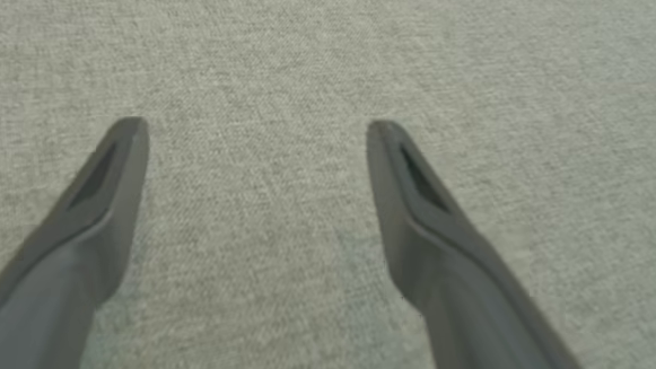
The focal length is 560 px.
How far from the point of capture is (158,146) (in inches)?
4.77

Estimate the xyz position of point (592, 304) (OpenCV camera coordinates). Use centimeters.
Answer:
(5.9, 2.6, 13.8)

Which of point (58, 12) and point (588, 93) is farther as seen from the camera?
point (588, 93)

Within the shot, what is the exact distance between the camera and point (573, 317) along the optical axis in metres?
0.13

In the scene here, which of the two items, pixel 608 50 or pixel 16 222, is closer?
pixel 16 222

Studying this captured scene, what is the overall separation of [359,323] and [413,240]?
35 mm

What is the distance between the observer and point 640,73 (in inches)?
8.73

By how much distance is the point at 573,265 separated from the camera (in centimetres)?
14.3

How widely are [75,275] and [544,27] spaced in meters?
0.20

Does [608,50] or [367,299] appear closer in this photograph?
[367,299]

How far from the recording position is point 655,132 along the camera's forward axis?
0.641 ft

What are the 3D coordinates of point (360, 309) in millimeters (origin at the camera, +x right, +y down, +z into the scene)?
(6, 24, 115)

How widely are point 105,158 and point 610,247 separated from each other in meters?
0.13

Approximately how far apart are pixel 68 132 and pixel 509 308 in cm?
9.3

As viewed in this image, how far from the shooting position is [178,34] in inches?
5.81

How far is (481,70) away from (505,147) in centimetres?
3.5

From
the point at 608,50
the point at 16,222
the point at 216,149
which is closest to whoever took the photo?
the point at 16,222

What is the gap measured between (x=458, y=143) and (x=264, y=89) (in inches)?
2.17

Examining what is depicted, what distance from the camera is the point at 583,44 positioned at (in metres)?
0.22

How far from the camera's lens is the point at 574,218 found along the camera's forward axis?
154 mm

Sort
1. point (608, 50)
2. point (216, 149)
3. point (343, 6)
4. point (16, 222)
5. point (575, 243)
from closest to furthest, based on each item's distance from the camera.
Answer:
point (16, 222) → point (216, 149) → point (575, 243) → point (343, 6) → point (608, 50)

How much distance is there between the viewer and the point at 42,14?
135 mm

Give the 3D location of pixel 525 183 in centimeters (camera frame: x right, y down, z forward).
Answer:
(5.2, -0.1, 15.6)
